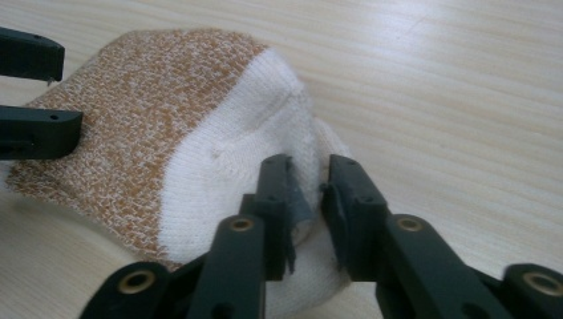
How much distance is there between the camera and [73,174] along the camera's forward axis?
0.136 metres

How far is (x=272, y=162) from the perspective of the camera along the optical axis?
3.53 inches

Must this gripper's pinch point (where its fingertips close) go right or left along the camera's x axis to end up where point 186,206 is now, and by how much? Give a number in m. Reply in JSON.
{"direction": "left", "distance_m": 0.045}

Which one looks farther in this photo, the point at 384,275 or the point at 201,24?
the point at 201,24

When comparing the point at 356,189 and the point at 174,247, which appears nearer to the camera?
the point at 356,189

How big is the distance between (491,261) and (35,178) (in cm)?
22.7

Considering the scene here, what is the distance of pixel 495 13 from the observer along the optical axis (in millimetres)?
192

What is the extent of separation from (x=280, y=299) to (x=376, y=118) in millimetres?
123

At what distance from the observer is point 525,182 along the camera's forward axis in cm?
14.9

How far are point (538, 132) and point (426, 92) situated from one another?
0.061 meters

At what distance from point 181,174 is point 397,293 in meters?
0.086

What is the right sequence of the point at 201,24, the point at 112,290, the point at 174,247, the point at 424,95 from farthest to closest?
the point at 201,24 > the point at 424,95 > the point at 174,247 > the point at 112,290

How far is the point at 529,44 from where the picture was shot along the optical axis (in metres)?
0.180

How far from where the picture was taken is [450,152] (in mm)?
161

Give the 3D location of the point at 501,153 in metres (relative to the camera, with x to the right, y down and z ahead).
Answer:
(0.120, -0.003, 0.156)

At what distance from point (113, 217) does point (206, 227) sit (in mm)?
39

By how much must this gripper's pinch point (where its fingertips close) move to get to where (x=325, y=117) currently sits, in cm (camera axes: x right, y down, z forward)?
(1.9, -3.3, 6.9)

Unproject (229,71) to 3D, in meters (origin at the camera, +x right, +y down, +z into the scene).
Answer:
(-0.020, -0.033, 0.109)

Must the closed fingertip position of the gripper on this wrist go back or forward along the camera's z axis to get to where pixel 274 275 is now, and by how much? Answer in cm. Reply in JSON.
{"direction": "back", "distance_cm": 3.8}

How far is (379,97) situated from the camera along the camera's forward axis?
0.181 meters

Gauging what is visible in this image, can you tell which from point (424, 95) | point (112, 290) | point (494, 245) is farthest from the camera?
point (424, 95)

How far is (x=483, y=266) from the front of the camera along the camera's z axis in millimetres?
137

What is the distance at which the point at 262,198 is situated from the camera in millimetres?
70

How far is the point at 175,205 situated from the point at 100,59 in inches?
4.30

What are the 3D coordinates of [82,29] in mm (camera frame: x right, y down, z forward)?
(-174, -114, 252)

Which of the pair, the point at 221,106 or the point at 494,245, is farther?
the point at 494,245

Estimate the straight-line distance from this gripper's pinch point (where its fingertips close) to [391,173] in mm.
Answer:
72
